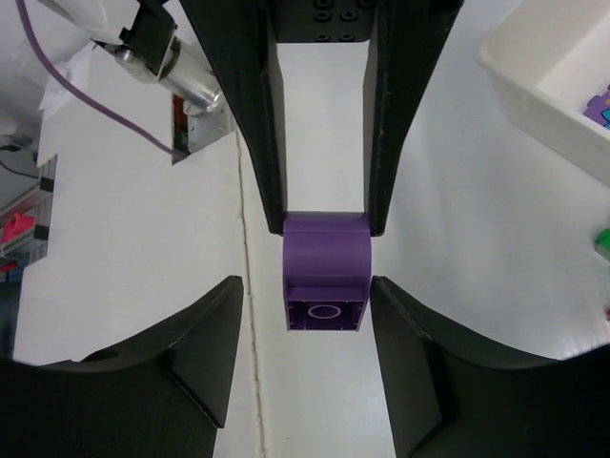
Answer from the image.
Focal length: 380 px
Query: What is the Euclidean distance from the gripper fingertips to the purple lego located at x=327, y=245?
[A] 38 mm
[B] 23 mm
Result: [B]
